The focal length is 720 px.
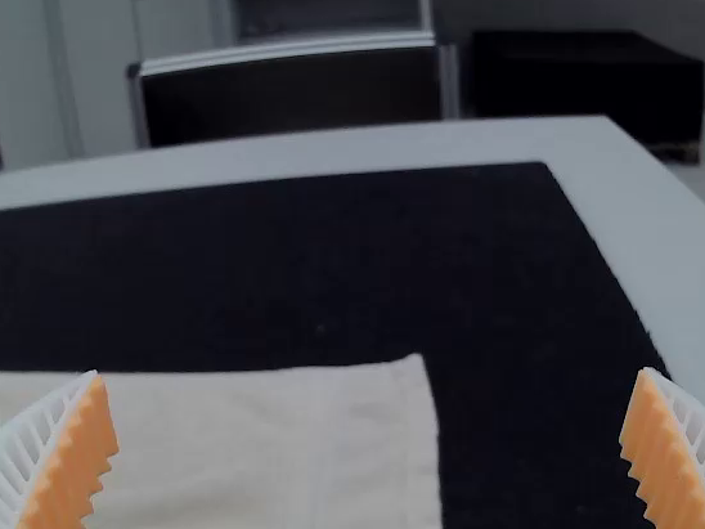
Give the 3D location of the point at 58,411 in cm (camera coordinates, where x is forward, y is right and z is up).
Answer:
(10.6, -4.8, -2.4)

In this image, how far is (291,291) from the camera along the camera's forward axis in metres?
0.608

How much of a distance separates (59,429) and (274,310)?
47.9 centimetres

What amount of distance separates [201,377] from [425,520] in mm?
210

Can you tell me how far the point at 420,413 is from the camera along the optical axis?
1.441ft

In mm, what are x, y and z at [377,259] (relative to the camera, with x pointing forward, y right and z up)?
(652, 23, 5)

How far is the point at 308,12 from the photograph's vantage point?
3.643 meters

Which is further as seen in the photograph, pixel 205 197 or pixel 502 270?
pixel 205 197

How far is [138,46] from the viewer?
3.421 meters

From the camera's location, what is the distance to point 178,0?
3.296 m

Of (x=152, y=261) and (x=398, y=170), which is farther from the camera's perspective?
(x=398, y=170)

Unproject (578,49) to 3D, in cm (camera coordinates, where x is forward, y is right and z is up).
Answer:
(313.4, 108.5, 104.2)

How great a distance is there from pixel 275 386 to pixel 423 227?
11.33 inches

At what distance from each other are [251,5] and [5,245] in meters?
3.199

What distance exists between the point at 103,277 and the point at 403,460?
397 mm

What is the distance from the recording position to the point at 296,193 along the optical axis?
826mm

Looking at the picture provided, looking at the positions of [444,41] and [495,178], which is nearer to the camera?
[495,178]

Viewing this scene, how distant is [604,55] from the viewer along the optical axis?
2.965 m

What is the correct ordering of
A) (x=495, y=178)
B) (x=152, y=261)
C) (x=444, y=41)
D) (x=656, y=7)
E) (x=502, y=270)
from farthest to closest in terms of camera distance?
(x=656, y=7) → (x=444, y=41) → (x=495, y=178) → (x=152, y=261) → (x=502, y=270)

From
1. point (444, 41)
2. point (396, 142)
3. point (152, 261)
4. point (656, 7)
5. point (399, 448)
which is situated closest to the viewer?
point (399, 448)

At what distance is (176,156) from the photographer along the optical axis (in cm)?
104.9

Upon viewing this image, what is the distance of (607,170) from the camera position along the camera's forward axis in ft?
2.766

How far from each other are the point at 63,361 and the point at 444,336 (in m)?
0.303
